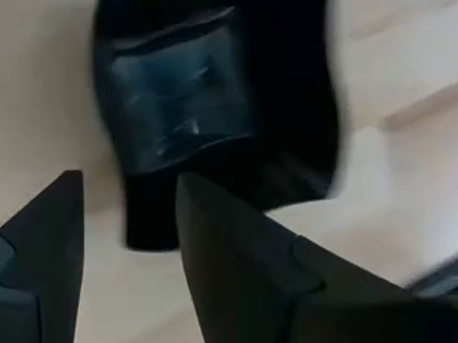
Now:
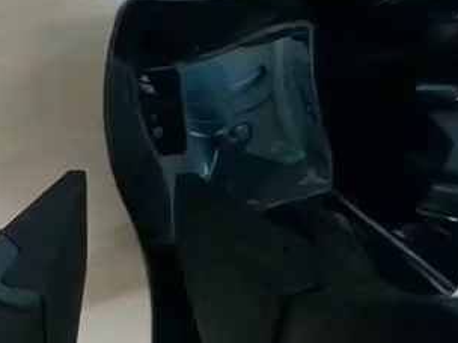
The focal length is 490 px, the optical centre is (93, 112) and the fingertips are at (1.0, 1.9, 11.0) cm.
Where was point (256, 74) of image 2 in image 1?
[196, 48]
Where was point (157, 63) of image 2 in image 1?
[126, 42]
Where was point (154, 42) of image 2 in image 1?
[122, 25]
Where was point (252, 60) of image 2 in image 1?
[193, 38]
